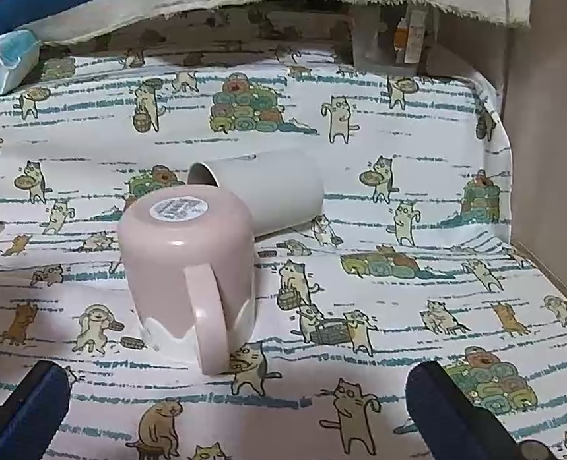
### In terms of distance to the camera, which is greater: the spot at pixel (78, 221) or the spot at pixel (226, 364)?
The spot at pixel (78, 221).

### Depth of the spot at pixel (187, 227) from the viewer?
About 8.5in.

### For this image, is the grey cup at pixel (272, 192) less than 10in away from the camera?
No.

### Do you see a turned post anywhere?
No.

